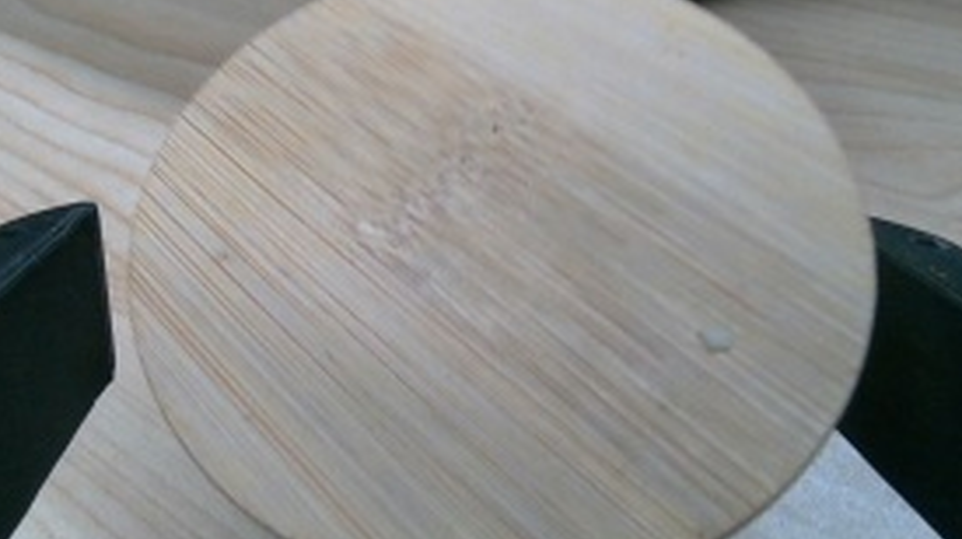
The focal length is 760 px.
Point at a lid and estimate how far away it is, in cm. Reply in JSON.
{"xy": [501, 271], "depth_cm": 6.7}
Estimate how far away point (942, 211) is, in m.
0.157
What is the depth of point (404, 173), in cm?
7.5
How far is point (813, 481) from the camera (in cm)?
13.2
